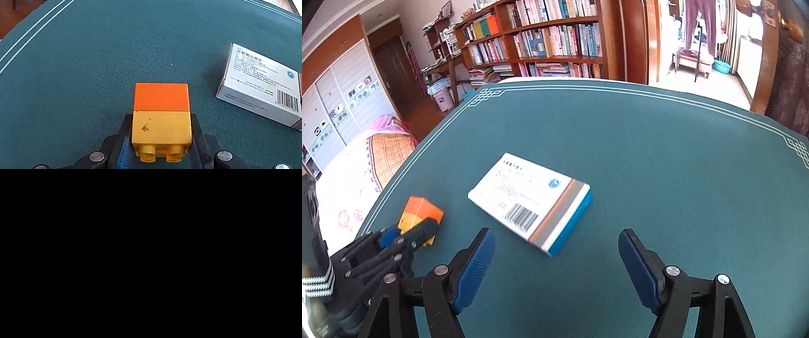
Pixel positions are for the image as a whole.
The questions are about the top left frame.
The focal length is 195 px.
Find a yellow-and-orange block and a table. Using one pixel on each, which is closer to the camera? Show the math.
Yellow-and-orange block: pixel (161, 119), depth ≈ 10.2 cm
Table: pixel (105, 49), depth ≈ 19.0 cm
Compare the depths: 10.2 < 19.0
Closer: yellow-and-orange block
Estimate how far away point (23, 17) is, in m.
1.451
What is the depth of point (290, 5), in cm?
296.5
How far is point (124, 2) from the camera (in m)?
0.261
